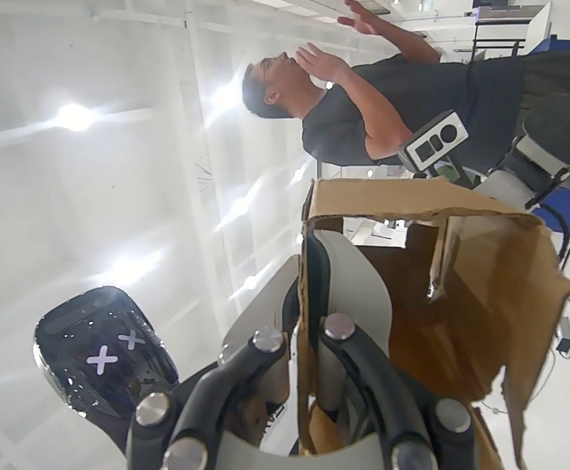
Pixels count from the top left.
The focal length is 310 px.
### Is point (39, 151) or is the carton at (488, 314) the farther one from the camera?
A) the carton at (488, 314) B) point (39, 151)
B)

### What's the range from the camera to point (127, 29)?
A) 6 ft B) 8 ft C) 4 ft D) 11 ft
D)

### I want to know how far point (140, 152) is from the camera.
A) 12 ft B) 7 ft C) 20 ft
A)

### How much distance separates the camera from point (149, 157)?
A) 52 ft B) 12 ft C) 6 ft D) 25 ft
B)

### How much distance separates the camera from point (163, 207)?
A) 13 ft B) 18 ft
A)

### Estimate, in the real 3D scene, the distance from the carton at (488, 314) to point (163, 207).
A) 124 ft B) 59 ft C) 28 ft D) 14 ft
D)

